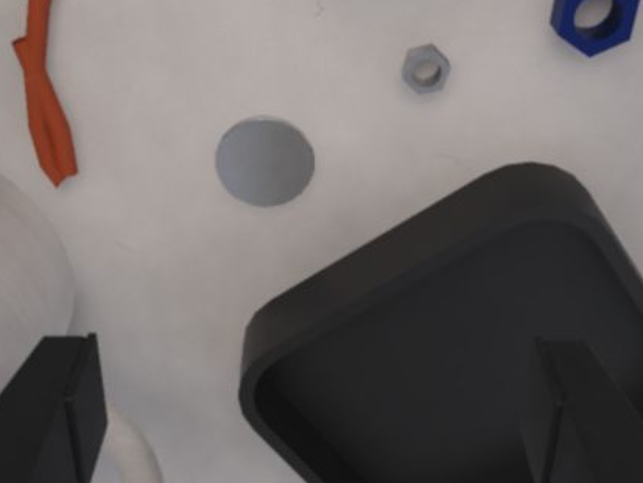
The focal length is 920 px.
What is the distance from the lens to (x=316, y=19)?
20.4 centimetres

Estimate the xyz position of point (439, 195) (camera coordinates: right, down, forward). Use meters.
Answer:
(0.029, -0.011, 0.229)

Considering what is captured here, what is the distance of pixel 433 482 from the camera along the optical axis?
278 millimetres

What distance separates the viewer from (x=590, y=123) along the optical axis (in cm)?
21.9

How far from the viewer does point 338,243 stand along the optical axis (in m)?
0.236

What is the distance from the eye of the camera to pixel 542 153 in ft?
0.731

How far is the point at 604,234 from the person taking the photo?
21.1 cm

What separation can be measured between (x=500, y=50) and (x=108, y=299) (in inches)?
4.69

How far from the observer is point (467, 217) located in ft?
0.708

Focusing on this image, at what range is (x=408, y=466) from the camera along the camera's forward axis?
0.275 m

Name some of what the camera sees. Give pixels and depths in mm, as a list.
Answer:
- tray [456,366]: 254 mm
- coin [265,161]: 221 mm
- nut [425,83]: 210 mm

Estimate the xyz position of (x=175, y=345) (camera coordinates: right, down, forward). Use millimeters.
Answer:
(-40, 28, 253)
